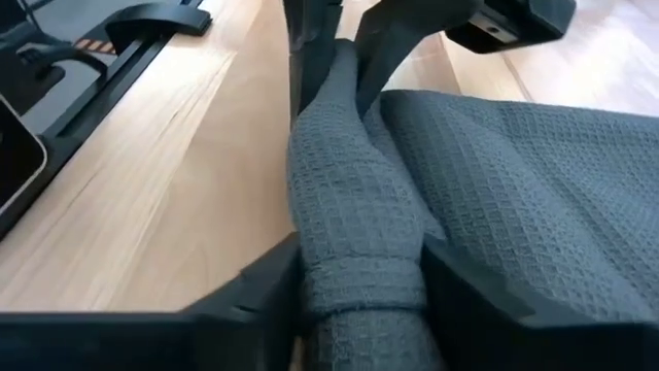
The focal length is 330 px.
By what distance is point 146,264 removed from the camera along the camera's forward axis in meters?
0.112

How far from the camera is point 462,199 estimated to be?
0.113m

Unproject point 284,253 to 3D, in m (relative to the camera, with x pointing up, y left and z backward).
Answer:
(-0.017, 0.012, -0.086)

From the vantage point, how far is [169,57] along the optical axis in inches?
7.61

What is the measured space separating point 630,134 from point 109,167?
24.9 centimetres

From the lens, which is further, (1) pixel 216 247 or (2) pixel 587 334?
(1) pixel 216 247

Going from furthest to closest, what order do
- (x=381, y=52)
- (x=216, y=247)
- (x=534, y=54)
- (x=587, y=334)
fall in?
1. (x=534, y=54)
2. (x=381, y=52)
3. (x=216, y=247)
4. (x=587, y=334)

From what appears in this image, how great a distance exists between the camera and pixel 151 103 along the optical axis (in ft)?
0.542

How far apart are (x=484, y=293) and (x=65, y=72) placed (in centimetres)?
19.2

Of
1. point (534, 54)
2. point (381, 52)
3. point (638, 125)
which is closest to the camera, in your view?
point (381, 52)

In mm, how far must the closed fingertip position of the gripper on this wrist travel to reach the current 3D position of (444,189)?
35

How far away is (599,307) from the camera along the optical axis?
0.088 m

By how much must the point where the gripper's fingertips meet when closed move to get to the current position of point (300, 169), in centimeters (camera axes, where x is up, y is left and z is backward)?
(2.4, 2.0, 0.6)

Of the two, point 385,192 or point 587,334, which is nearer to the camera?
point 587,334

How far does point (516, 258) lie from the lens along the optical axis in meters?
0.096

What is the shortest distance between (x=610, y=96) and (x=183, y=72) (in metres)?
0.258

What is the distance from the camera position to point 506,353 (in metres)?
0.060

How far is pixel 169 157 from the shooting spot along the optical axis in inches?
5.65

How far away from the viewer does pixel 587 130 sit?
0.559 feet

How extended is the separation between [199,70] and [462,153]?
0.147 metres

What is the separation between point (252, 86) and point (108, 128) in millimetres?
72

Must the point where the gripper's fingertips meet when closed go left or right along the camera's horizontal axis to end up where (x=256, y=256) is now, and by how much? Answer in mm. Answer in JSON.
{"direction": "left", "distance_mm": 37}

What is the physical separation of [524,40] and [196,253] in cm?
18.1

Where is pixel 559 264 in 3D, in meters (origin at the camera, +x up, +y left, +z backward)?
(-0.022, -0.064, -0.094)

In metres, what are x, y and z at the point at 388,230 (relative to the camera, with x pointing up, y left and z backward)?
(-0.011, -0.014, -0.086)

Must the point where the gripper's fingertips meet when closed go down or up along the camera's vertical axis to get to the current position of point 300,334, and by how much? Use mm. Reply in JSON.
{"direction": "down", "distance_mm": 20}

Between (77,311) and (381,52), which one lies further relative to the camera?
(381,52)
